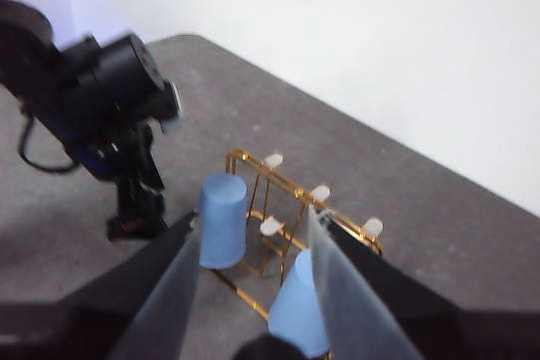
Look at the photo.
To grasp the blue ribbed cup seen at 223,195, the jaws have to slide left.
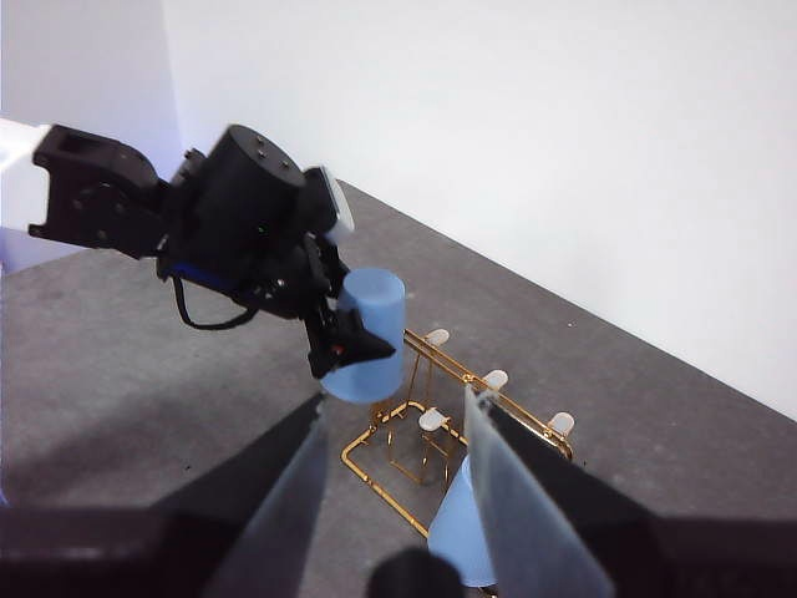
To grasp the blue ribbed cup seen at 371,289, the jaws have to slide left.
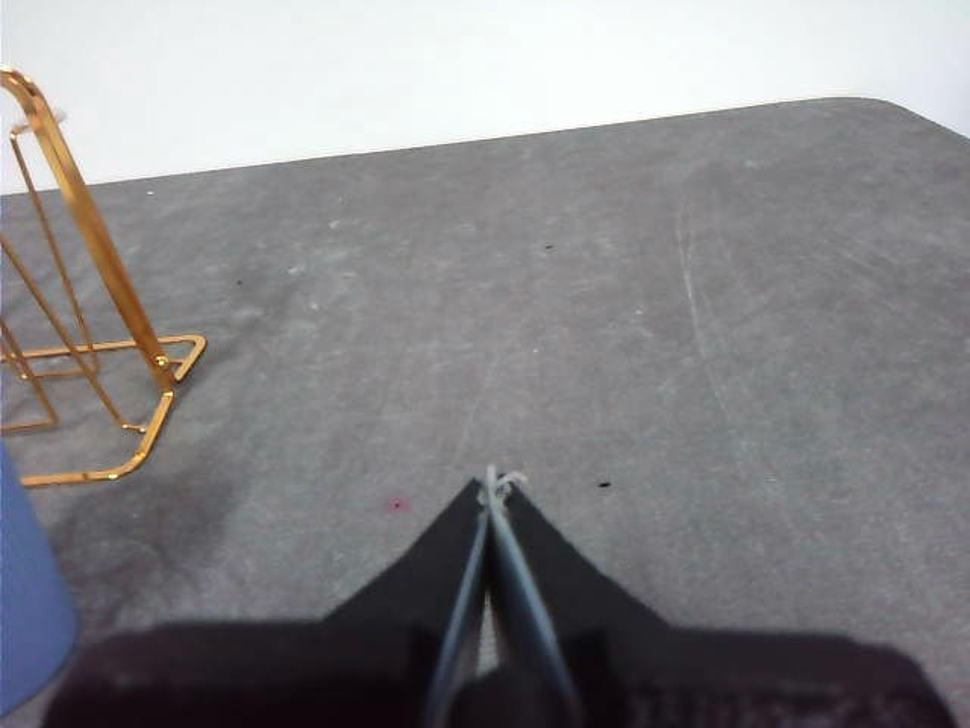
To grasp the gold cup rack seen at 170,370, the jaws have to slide left.
